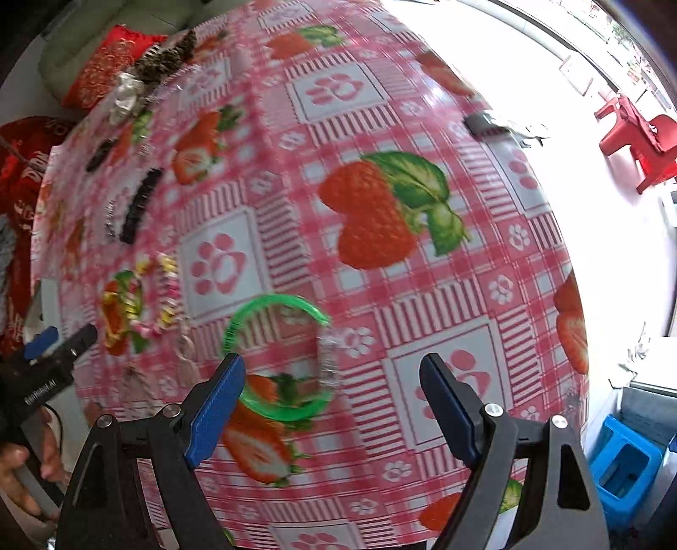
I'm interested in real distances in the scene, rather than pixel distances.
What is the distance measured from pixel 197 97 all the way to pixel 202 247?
19.6cm

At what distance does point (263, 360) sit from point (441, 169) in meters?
0.175

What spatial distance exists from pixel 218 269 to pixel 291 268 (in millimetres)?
55

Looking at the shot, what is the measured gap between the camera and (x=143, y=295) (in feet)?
0.606

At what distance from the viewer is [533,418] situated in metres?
0.124

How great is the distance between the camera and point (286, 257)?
0.537 feet

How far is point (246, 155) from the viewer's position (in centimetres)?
17.9

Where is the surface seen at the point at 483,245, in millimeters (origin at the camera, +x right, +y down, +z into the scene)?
(97, -28, 144)

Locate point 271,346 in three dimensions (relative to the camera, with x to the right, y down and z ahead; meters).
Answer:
(-0.038, 0.036, 0.160)

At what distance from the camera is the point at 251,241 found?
17.0cm

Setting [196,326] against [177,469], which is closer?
[177,469]

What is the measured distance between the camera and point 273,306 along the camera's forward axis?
0.531 feet

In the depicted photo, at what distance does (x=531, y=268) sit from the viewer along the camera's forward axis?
13.7 cm

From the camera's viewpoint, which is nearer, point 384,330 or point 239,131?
point 384,330

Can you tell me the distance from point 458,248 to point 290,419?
0.145m

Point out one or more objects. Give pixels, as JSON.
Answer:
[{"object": "green bangle", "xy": [279, 360]}]

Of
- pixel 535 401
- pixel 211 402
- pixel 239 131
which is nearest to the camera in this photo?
pixel 211 402

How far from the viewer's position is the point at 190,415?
0.068 m
